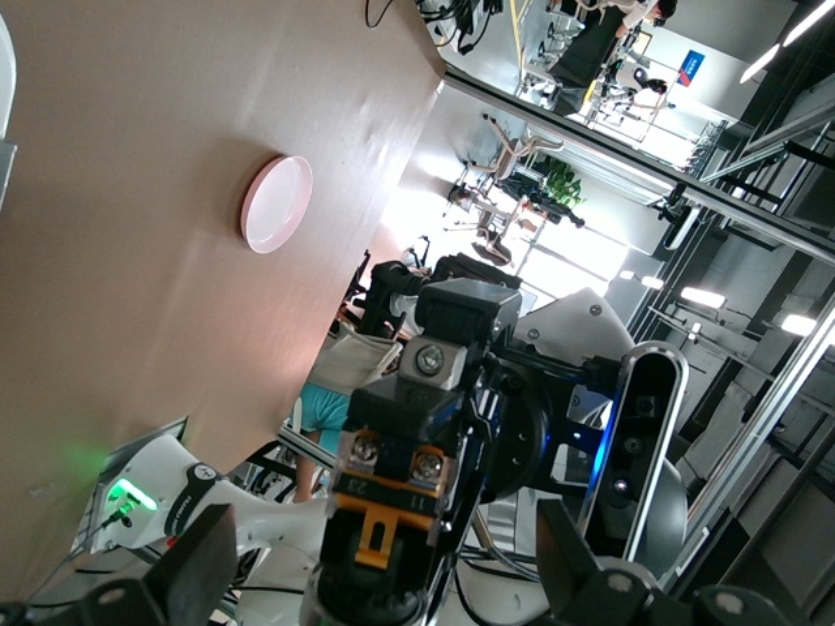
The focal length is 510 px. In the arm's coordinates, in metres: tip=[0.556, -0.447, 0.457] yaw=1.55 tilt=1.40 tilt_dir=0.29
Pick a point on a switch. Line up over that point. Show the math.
Switch: pixel (393, 515)
Where the gripper would land: (389, 509)
Offset right in the picture ≈ -0.002 m
Offset up in the picture ≈ -0.002 m
Picture right, in the arm's axes = (cos(yaw), sin(yaw)) = (cos(1.55), sin(1.55)) = (0.021, 1.000)
Picture up, in the arm's axes = (-sin(yaw), cos(yaw)) = (-1.000, 0.021)
Move = offset right × picture right + offset up × picture up = -0.002 × (0.021, 1.000) + (-0.002) × (-1.000, 0.021) = (0.002, -0.002) m
Goal = tip + move = (0.556, -0.447) + (0.002, -0.002) = (0.558, -0.449) m
Distance to move = √(0.002² + (-0.002)²) = 0.003 m
Lined up to begin with (within 0.02 m)? 0.003 < 0.02, so yes
